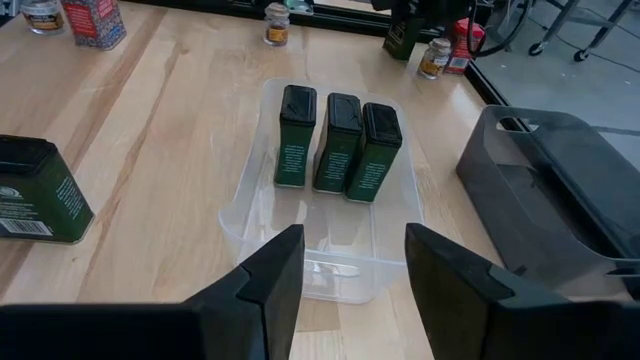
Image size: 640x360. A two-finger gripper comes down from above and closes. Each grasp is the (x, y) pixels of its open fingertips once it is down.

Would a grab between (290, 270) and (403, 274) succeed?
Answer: Yes

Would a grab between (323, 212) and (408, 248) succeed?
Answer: No

